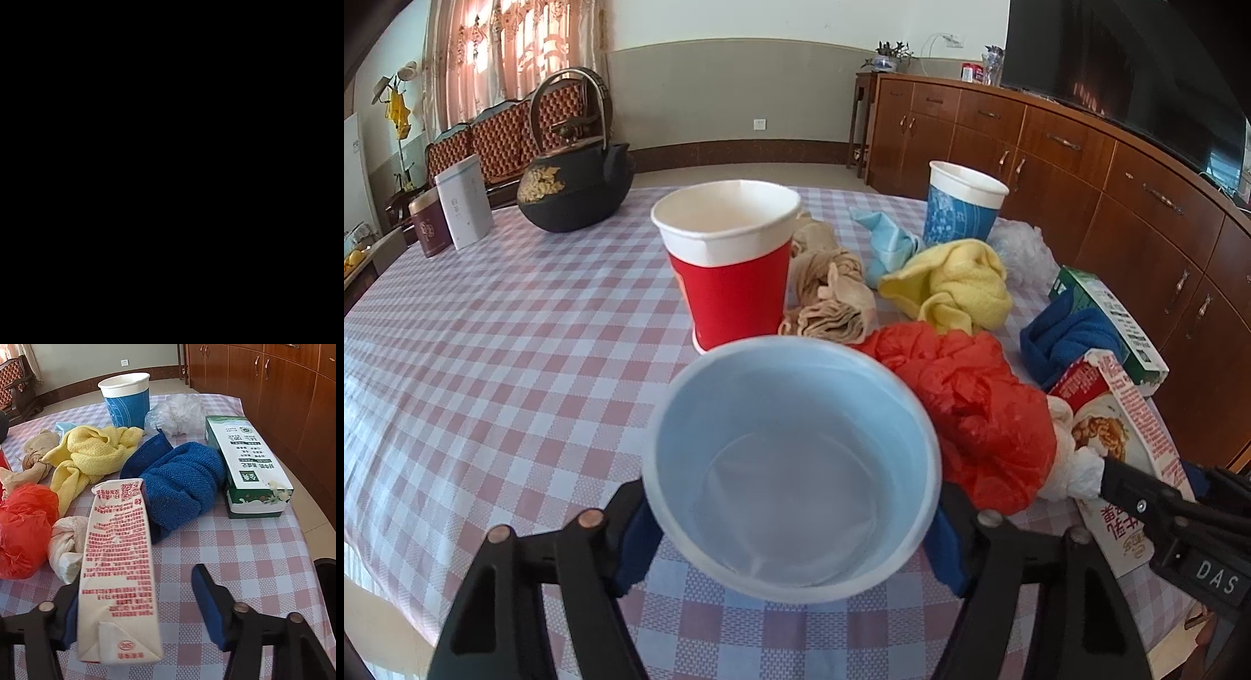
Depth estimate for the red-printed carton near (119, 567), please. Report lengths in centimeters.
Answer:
8.9
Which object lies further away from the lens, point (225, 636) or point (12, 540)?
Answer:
point (12, 540)
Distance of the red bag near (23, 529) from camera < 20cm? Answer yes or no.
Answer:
Yes
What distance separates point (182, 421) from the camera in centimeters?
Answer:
23.7
